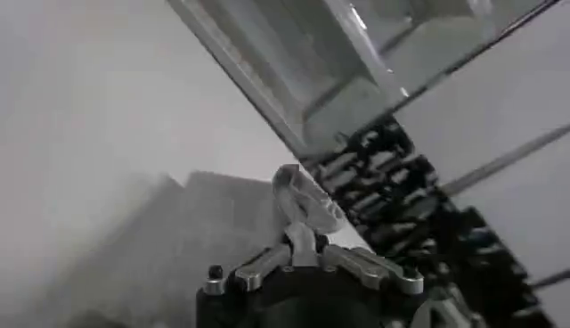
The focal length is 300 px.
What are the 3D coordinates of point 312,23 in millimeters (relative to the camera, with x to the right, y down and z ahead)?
(109, -602, 1222)

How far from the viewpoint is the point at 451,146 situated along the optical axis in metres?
1.77

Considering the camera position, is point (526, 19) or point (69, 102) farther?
point (526, 19)

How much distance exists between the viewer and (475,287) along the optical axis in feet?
5.36

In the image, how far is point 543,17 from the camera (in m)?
1.44

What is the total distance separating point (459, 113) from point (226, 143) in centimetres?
165.1

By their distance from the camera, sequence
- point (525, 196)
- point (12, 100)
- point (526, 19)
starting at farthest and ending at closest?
point (525, 196) → point (526, 19) → point (12, 100)

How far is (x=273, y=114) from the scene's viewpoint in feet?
3.35

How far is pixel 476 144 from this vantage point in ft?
5.80

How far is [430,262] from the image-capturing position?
1.56m

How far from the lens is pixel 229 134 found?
46.9 centimetres

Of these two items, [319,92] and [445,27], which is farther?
[319,92]

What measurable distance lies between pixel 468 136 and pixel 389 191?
30.55 inches

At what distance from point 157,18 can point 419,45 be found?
96.6 centimetres

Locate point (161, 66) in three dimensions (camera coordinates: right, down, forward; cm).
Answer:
(-17.4, -14.2, 40.9)

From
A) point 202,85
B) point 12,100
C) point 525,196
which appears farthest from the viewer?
point 525,196

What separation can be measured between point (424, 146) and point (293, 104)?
0.93m

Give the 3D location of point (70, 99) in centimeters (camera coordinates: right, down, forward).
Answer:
(-18.7, -5.9, 25.3)

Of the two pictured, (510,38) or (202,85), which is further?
(510,38)

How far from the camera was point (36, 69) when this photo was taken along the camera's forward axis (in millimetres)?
241

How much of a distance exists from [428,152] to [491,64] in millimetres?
561

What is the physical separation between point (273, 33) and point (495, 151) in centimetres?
151.9

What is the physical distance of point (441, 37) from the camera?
102.7 cm
